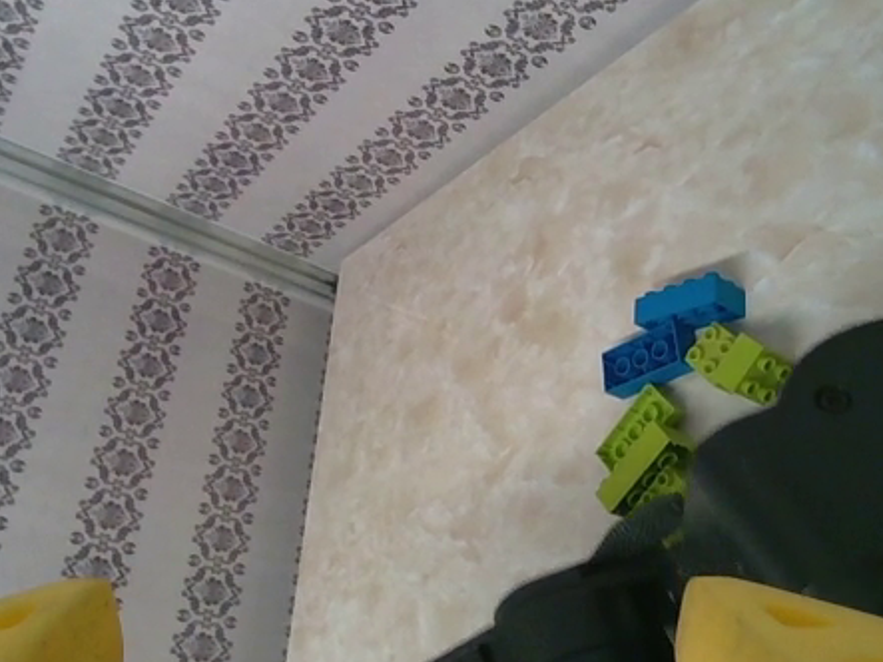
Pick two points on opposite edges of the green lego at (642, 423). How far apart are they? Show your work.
True span ≈ 6.2 cm
Edge pixels: (604, 462), (666, 400)
Span in pixels = √((666 − 604)² + (462 − 400)²) = 88 px
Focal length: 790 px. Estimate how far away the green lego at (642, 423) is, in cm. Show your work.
Depth = focal length × true span ÷ span in pixels = 790 × 6.2 ÷ 88 = 55.7 cm
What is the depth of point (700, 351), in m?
0.49
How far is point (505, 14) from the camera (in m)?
0.68
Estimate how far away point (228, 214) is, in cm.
100.1
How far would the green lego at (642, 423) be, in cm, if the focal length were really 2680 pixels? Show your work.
Depth = focal length × true span ÷ span in pixels = 2680 × 6.2 ÷ 88 = 188.8 cm
